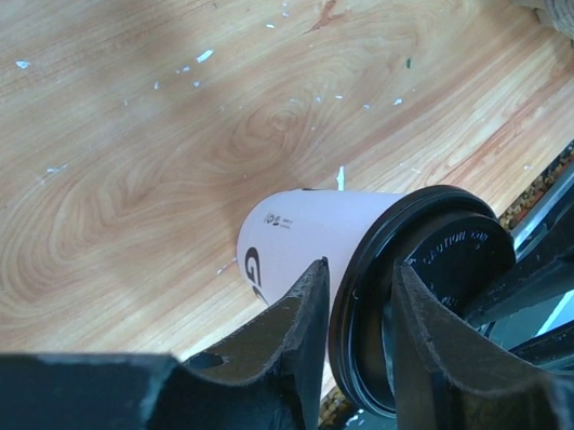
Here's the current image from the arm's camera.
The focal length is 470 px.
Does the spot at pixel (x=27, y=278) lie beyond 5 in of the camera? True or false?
True.
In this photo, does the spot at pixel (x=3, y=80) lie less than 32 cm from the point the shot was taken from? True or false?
True.
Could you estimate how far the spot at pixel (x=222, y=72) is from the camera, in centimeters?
22.9
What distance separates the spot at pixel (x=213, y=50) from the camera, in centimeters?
22.4
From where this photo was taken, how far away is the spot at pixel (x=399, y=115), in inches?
11.5
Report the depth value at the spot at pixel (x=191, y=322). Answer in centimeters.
24.4
